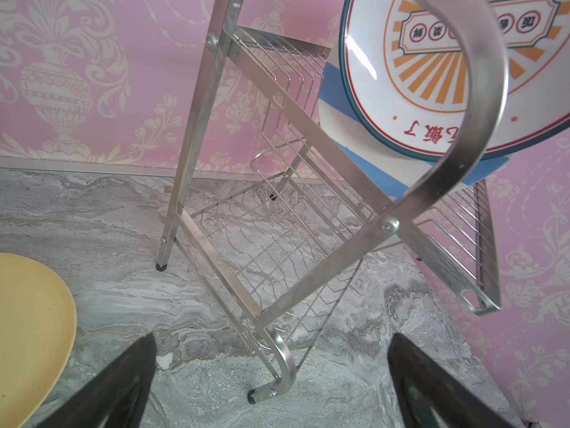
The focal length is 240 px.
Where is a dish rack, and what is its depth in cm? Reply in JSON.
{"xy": [275, 245], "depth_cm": 53.0}
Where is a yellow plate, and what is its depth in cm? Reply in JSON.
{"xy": [5, 323], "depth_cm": 26.9}
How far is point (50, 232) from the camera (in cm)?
34.5
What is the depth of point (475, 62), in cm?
9.2
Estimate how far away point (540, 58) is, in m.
0.18
